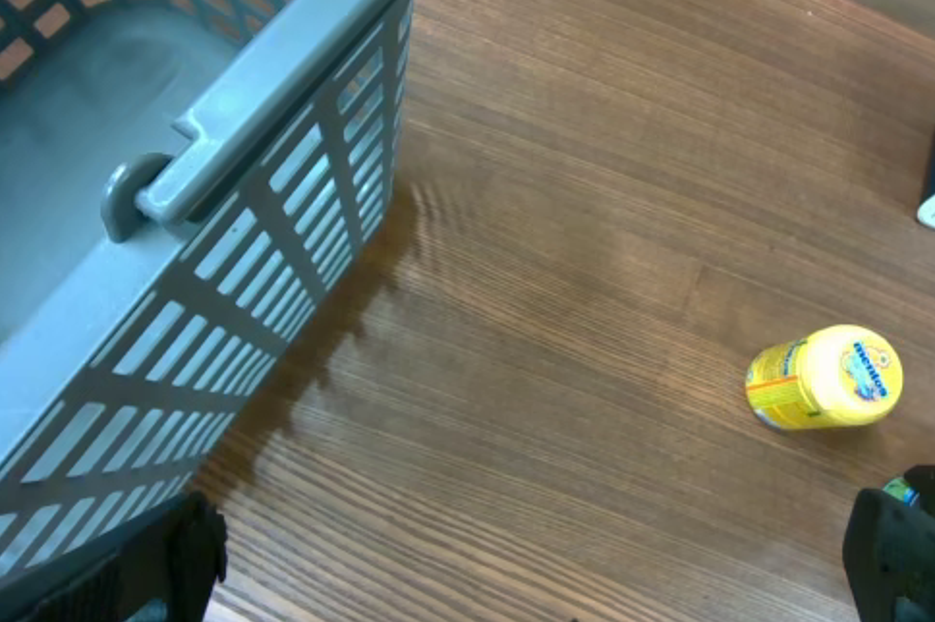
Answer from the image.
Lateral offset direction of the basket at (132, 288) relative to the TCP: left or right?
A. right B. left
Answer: B. left
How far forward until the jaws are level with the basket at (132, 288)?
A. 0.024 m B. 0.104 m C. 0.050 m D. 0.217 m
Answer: C. 0.050 m
